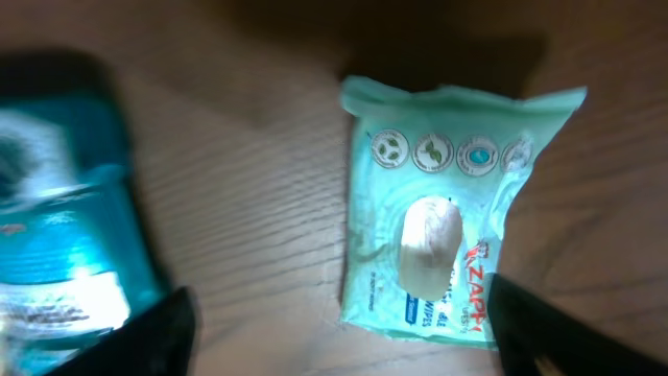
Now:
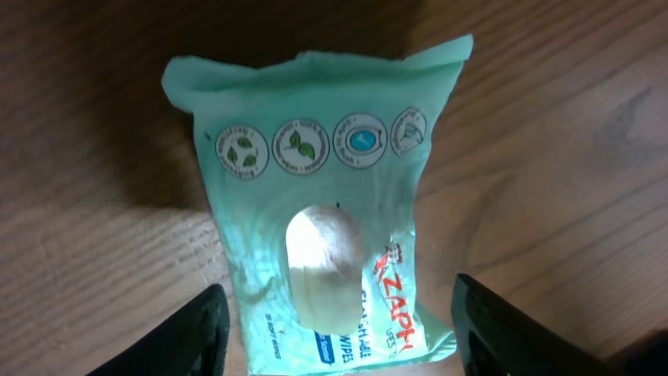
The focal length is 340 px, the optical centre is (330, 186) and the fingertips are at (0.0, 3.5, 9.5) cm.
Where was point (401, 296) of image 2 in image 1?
[480, 284]
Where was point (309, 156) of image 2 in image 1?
[437, 160]
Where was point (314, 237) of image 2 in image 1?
[424, 221]
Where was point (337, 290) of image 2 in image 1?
[427, 270]
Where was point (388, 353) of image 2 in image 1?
[460, 328]
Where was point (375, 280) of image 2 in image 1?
[463, 264]
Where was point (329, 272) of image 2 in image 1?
[425, 253]
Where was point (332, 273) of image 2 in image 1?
[427, 254]
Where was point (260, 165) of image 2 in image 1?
[400, 160]
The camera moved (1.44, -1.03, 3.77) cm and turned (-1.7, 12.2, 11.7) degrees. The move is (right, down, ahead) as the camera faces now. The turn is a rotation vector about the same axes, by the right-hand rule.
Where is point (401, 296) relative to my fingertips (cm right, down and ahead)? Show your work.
In image 1: (480, 284)
Lens distortion: small
Without the rotation = (480, 284) rotated by (1.7, -12.2, -11.7) degrees = (414, 244)
Parallax in y = 244 - 296 = -52 px
Pixels from centre = 244 - 186 = 58 px
Depth = (focal length × move down - pixels from centre × move ahead) / parallax = (340 × (-1.03) - 58 × 3.77) / (-52) = (-350.2 - 218.66) / (-52) = -568.86 / (-52) = 10.9 cm
Right of the camera = (x - centre x) × depth / focal length = (401 - 330) × 10.9 / 340 = 2.3 cm
Down from the camera = (y - centre y) × depth / focal length = (296 - 186) × 10.9 / 340 = 3.5 cm
Offset = (right, down, depth) - fingertips = (2.3, 3.5, 10.9) - (0.0, 3.5, 9.5) = (2.3, 0.0, 1.4) cm
Between the fingers? maybe
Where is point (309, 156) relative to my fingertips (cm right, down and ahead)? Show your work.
In image 1: (437, 160)
Lens distortion: small
Without the rotation = (437, 160) rotated by (1.7, -12.2, -11.7) degrees = (354, 138)
Parallax in x = 354 - 309 = 45 px
Pixels from centre = 354 - 330 = 24 px
Depth = (focal length × move right - pixels from centre × move ahead) / parallax = (340 × 1.44 - 24 × 3.77) / 45 = (489.6 - 90.48) / 45 = 399.12 / 45 = 8.9 cm
Right of the camera = (x - centre x) × depth / focal length = (309 - 330) × 8.9 / 340 = -0.5 cm
Down from the camera = (y - centre y) × depth / focal length = (156 - 186) × 8.9 / 340 = -0.8 cm
Offset = (right, down, depth) - fingertips = (-0.5, -0.8, 8.9) - (0.0, 3.5, 9.5) = (-0.5, -4.3, -0.6) cm
Between the fingers? no
